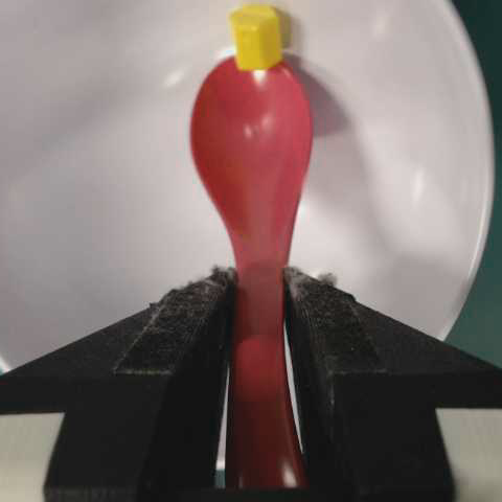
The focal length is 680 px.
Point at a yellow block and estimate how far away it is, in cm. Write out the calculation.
Pixel: (256, 23)
Edges: (234, 40), (279, 33)
Apparent size = √((279 − 234)² + (40 − 33)²) = 46 px
Actual size ≈ 1.3 cm
Depth = focal length × actual size ÷ apparent size = 680 × 1.3 ÷ 46 = 19.2 cm
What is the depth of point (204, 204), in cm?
24.2
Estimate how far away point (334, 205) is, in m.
0.23
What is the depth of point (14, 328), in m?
0.21
